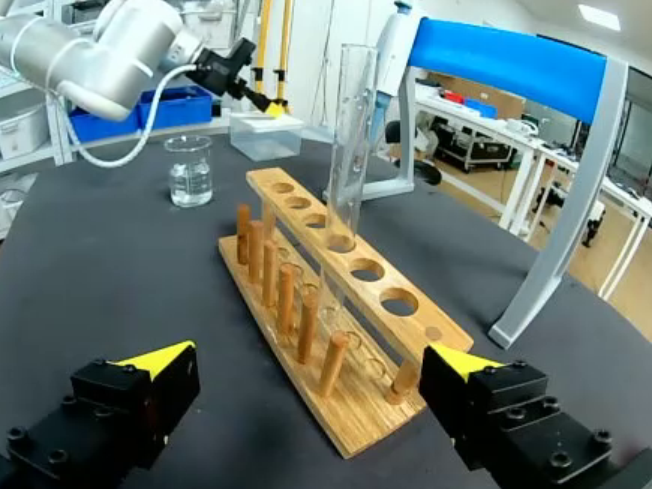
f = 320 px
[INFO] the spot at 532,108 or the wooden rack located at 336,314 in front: the wooden rack located at 336,314
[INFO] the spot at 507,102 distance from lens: 2.731 meters
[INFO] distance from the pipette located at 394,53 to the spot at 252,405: 0.363 meters
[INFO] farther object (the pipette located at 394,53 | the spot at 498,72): the pipette located at 394,53
